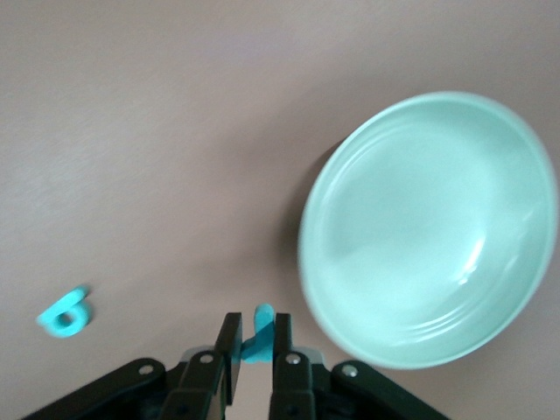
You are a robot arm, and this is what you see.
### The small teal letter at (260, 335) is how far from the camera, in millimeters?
Approx. 150 millimeters

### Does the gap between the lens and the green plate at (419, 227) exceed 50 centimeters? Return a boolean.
False

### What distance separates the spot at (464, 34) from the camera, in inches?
Approx. 9.4 inches

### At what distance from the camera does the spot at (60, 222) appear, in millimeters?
Approx. 220 millimeters

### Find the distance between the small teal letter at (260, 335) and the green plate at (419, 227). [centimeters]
Approx. 16.3 centimeters

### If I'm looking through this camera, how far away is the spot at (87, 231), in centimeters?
Approx. 22.3 centimeters

